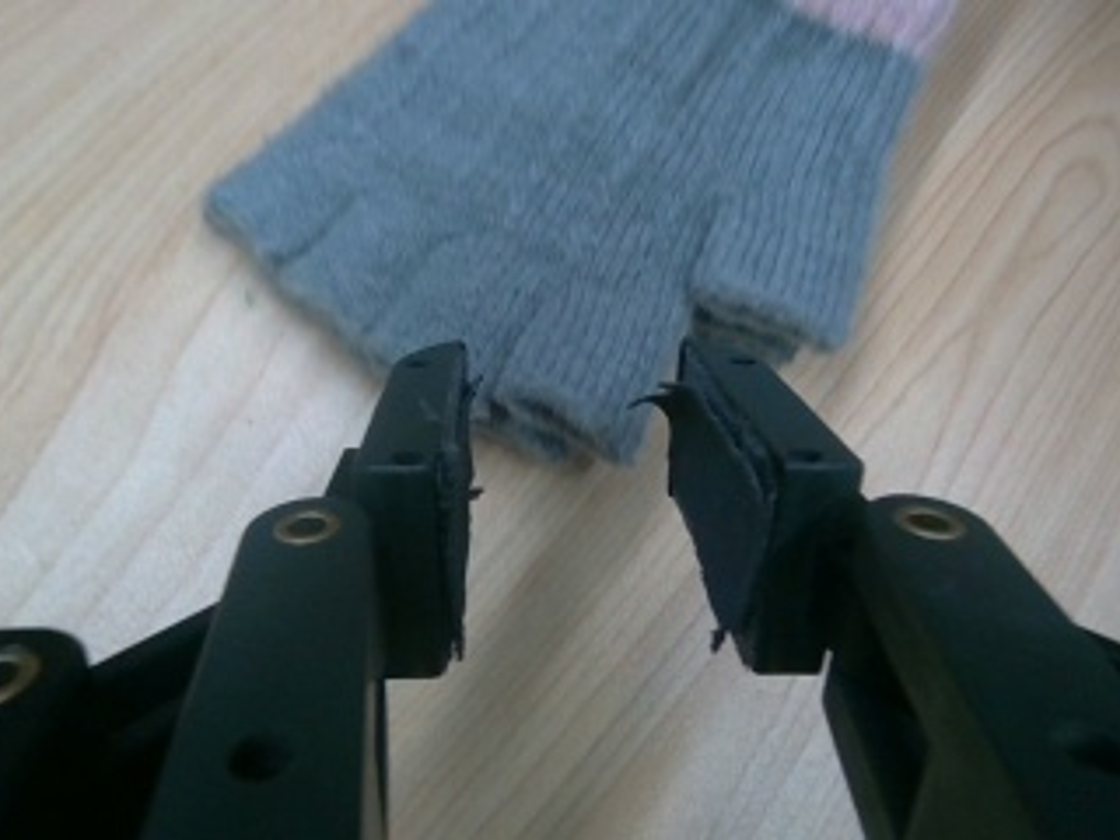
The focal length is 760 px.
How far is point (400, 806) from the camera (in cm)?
11.9
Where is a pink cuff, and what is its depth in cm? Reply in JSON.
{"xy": [915, 33], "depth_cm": 16.1}
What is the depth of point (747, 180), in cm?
15.0
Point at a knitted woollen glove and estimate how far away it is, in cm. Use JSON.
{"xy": [579, 183], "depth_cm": 15.2}
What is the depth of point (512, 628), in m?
0.13
